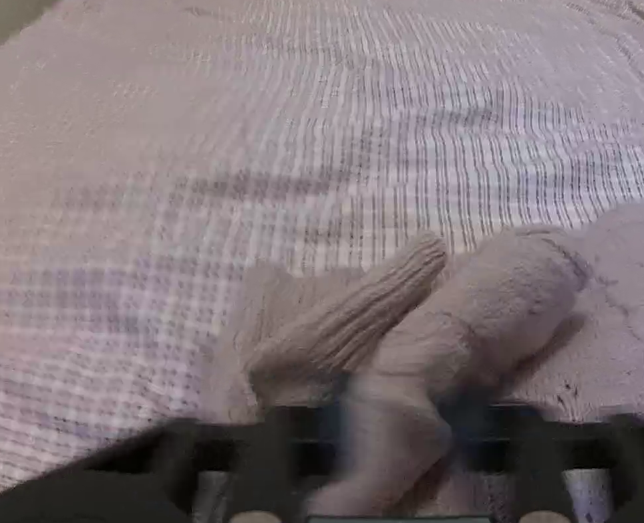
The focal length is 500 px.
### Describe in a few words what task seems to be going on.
Handling a piece of clothing

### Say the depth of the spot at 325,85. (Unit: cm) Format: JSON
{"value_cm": 41.3}

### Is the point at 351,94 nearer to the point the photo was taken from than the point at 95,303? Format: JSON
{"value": false}

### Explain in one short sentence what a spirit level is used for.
A spirit level is used to check whether a surface is perfectly horizontal or vertical.

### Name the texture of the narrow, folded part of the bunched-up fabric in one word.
Ribbed

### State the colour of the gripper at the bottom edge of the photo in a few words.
Black

